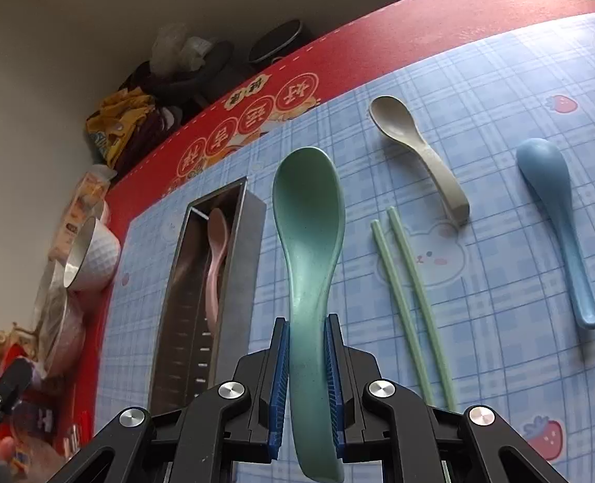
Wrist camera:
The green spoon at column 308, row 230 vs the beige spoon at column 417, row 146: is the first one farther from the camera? No.
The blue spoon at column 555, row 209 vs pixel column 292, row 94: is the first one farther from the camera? No.
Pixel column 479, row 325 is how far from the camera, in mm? The camera is 167 millimetres from pixel column 479, row 325.
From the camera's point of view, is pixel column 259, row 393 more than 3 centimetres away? Yes.
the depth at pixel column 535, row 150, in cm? Somewhere near 17.0 centimetres.
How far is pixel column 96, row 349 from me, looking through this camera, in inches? Its depth is about 17.8 inches.
